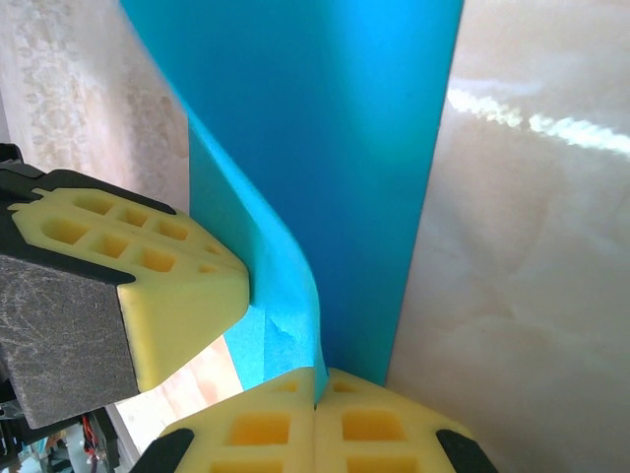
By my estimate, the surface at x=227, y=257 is 0.120 meters from the camera.
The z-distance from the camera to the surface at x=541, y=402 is 0.063 meters.
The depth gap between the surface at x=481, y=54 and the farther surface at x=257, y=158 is 0.049 meters.
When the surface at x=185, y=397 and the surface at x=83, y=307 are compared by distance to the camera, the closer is the surface at x=83, y=307.
